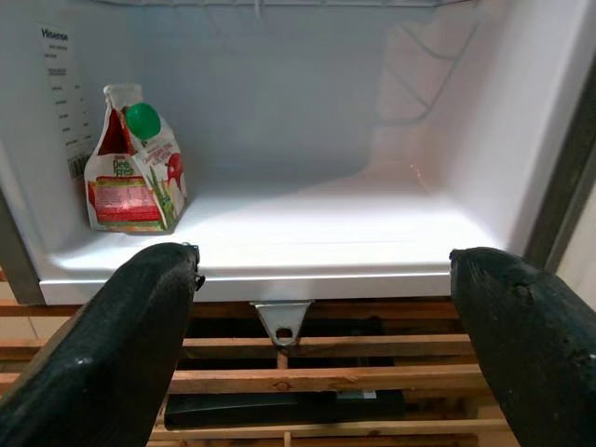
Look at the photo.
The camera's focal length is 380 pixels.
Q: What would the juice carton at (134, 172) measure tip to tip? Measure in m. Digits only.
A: 0.125
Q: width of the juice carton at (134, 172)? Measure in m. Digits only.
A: 0.081
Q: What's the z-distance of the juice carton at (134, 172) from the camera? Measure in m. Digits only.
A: 0.309
